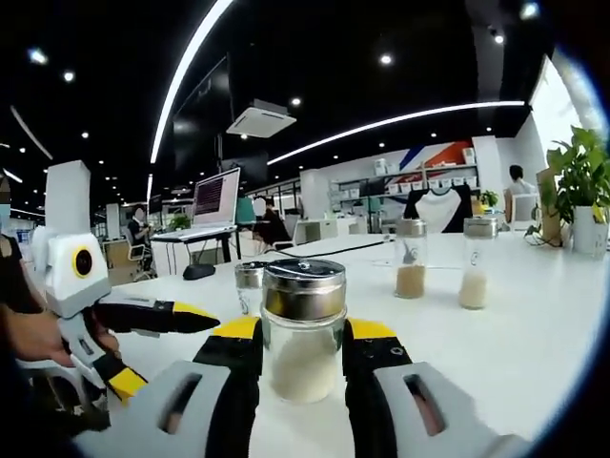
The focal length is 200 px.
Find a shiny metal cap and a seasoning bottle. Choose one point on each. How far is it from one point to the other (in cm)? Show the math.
Shiny metal cap: at (305, 288), depth ≈ 8.7 cm
Seasoning bottle: at (303, 329), depth ≈ 8.6 cm
Gap across the image ≈ 2.1 cm
Depth gap = 8.7 - 8.6 = 0.1 cm
Straight-line distance = sqrt(gap across the image^2 + depth gap^2) = sqrt(2.1^2 + 0.1^2) = 2.1 cm
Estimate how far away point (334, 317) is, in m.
0.091
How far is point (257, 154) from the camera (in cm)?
203.2
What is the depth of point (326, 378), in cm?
9.3
